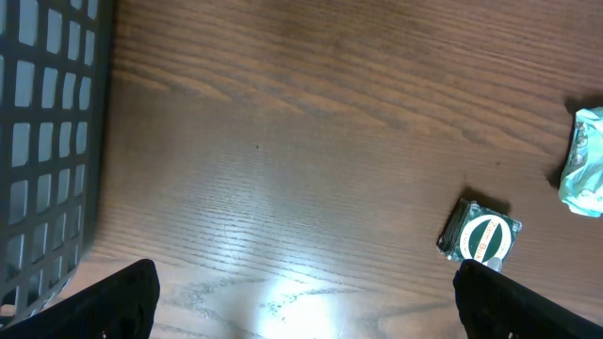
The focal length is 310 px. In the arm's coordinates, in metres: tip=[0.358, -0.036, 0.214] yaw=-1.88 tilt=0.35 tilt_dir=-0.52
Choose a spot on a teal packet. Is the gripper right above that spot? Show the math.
Teal packet: at (580, 188)
Going straight down, the gripper lands at: (286, 178)
Error right in the picture ~ 0.311 m
Error up in the picture ~ -0.009 m
Picture right, in the arm's axes = (cos(yaw), sin(yaw)) = (cos(-1.88), sin(-1.88)) = (-0.304, -0.953)
Picture up, in the arm's axes = (-sin(yaw), cos(yaw)) = (0.953, -0.304)
Move = error right * picture right + error up * picture up = 0.311 * (-0.304, -0.953) + (-0.009) * (0.953, -0.304) = (-0.103, -0.294) m
New position = tip + move = (0.358, -0.036) + (-0.103, -0.294) = (0.255, -0.330) m
Distance to move = sqrt((-0.103)**2 + (-0.294)**2) = 0.312 m
Lined up (within 0.02 m)? 0.312 >= 0.02, so no
